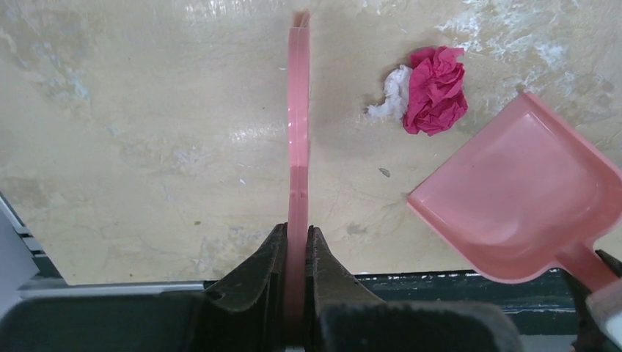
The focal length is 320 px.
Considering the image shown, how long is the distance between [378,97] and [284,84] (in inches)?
3.29

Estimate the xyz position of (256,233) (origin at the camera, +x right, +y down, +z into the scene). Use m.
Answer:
(-0.069, 0.064, 0.366)

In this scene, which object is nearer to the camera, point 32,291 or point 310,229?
point 310,229

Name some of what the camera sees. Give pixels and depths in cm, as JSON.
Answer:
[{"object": "white wad", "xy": [394, 94], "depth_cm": 27.7}, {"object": "magenta wad", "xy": [436, 89], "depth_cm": 23.9}, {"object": "table", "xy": [147, 147], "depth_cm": 31.9}]

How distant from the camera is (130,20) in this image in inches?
10.30

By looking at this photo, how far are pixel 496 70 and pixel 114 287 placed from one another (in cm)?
51.8

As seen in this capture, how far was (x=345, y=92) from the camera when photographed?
280 mm

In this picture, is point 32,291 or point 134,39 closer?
point 134,39

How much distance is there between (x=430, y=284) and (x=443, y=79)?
0.253 metres

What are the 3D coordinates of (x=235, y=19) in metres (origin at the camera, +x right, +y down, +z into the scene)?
(-0.066, -0.130, 0.256)

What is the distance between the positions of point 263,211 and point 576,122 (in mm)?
312

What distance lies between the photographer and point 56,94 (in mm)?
298

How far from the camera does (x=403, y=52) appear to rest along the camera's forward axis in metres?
0.260

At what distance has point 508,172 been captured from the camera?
29.8 centimetres

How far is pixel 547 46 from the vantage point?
251 mm

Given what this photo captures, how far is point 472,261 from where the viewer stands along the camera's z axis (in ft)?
0.985

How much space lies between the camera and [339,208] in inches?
13.44

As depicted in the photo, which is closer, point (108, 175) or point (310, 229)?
point (310, 229)
